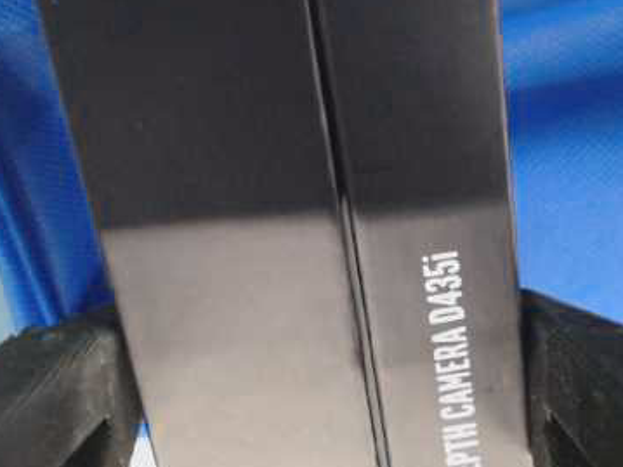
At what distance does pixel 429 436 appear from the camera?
146mm

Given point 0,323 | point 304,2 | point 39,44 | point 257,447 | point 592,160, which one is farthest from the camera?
point 0,323

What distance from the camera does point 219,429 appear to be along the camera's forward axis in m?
0.145

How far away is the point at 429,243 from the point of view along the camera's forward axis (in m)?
0.136

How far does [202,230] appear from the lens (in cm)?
13.4

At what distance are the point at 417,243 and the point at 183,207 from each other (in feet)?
0.095

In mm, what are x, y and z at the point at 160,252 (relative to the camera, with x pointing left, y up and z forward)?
(18, -2, 135)

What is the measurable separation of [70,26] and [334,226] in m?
0.038

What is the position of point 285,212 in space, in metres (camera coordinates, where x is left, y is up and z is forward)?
(0.003, 0.003, 0.134)

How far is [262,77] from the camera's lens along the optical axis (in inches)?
5.00

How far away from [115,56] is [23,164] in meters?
0.098

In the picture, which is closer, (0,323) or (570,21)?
(570,21)

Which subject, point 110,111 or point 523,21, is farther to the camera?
point 523,21

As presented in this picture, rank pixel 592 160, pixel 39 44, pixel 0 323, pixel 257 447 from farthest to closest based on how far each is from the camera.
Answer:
1. pixel 0 323
2. pixel 592 160
3. pixel 39 44
4. pixel 257 447

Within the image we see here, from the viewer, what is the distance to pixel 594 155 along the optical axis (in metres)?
0.237

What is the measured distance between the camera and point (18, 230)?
8.51 inches

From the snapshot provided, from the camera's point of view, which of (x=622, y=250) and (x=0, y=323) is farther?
(x=0, y=323)

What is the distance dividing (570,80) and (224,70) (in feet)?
0.399

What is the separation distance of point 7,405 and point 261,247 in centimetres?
3.7

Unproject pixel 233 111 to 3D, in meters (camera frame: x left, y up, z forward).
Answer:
(0.009, 0.014, 0.128)

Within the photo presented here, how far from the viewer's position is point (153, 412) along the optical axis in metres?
0.143

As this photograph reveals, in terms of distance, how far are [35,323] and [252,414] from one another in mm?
97

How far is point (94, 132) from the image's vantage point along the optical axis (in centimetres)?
12.9
